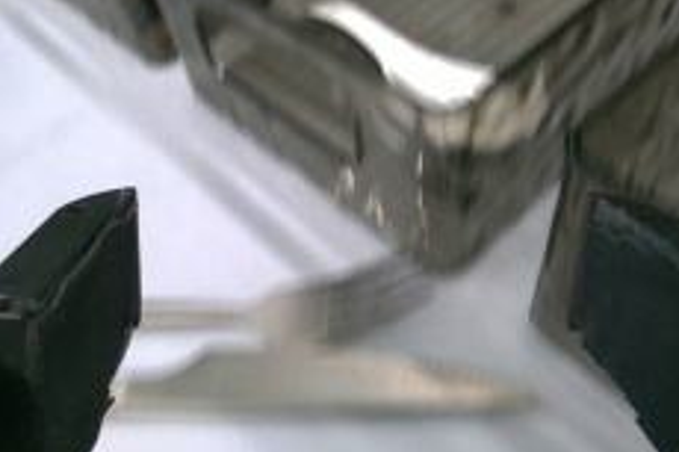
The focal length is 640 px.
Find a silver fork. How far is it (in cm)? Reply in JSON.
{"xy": [320, 311], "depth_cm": 20.2}
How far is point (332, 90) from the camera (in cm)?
18.3
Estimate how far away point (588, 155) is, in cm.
13.6
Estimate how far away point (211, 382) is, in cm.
19.2
